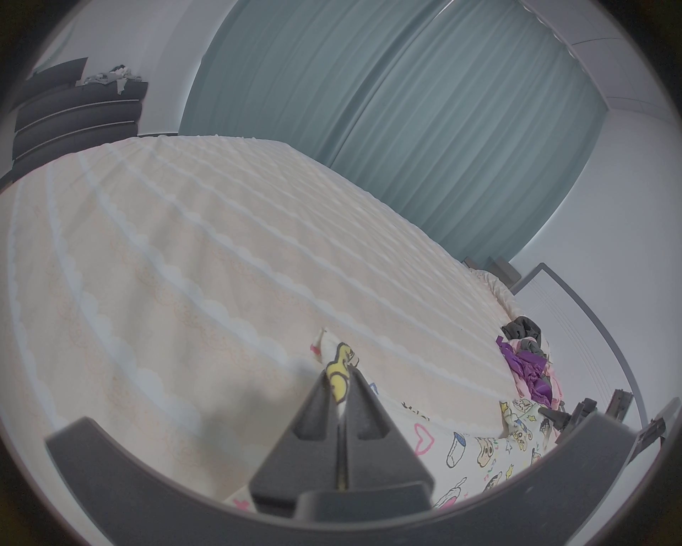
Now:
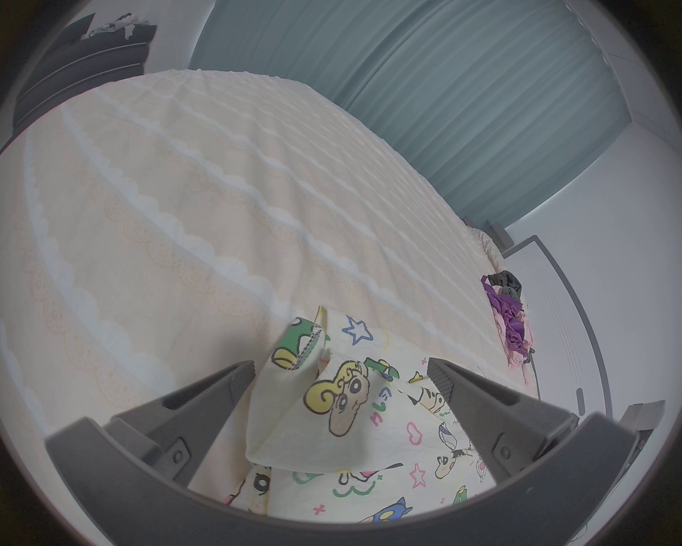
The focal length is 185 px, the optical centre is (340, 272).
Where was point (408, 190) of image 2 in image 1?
[397, 253]
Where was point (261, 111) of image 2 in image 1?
[200, 184]
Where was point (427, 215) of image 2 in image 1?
[422, 281]
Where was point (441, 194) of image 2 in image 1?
[437, 239]
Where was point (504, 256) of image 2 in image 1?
[514, 293]
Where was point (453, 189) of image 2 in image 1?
[449, 232]
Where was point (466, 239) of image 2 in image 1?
[471, 289]
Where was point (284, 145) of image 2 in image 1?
[205, 234]
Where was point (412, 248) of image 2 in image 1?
[398, 358]
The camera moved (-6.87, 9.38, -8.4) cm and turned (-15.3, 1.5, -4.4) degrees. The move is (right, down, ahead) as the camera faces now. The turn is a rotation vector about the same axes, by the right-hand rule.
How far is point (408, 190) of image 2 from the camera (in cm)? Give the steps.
Same point in image 1: (397, 253)
Lens distortion: too large to triangulate
Depth ≈ 53.5 cm
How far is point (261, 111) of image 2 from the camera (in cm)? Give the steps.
Same point in image 1: (200, 184)
Lens distortion: too large to triangulate
Depth ≈ 27.0 cm
